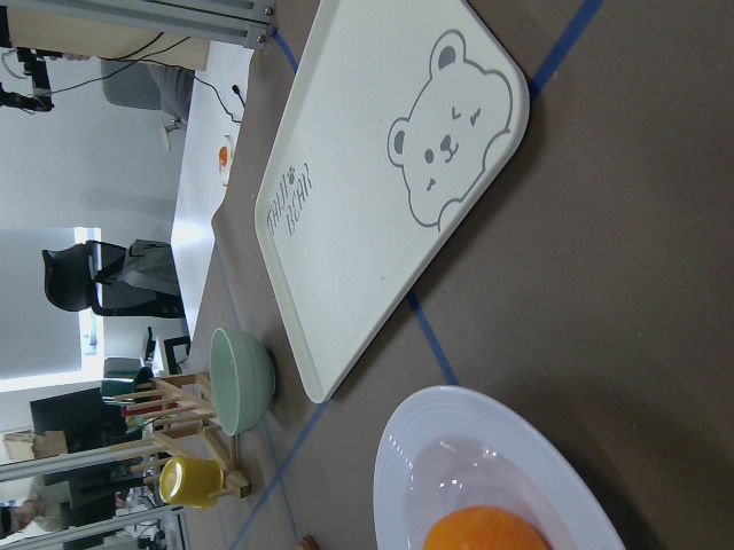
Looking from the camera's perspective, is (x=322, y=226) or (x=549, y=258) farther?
(x=322, y=226)

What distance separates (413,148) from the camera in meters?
0.37

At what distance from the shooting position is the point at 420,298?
37.7cm

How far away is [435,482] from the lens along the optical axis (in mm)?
349

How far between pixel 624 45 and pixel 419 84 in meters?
0.15

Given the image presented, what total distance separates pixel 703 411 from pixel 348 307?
315mm

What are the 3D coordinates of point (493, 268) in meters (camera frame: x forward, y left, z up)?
(0.307, -0.073, 0.003)

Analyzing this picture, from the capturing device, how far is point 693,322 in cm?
20.5

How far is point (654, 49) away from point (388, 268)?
0.24 metres

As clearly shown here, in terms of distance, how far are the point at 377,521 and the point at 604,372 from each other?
8.68 inches

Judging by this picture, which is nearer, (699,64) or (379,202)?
(699,64)

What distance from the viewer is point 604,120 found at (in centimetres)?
23.5

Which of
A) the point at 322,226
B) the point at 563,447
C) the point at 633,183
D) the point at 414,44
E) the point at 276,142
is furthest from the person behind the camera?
the point at 276,142

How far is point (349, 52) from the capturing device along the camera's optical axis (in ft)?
1.46

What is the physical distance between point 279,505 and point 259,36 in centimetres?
61.3

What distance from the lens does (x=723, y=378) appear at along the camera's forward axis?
197mm

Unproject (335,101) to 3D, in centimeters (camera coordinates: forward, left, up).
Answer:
(47.6, 2.9, 15.5)

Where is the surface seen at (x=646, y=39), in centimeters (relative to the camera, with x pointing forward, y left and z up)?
(21.5, -11.4, 9.5)

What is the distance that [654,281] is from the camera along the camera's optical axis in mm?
219

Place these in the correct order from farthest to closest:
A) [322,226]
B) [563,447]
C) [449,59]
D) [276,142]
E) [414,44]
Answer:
[276,142] → [322,226] → [414,44] → [449,59] → [563,447]

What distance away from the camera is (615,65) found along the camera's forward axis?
22.8 centimetres

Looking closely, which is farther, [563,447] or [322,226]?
[322,226]

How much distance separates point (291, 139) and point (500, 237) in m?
0.35
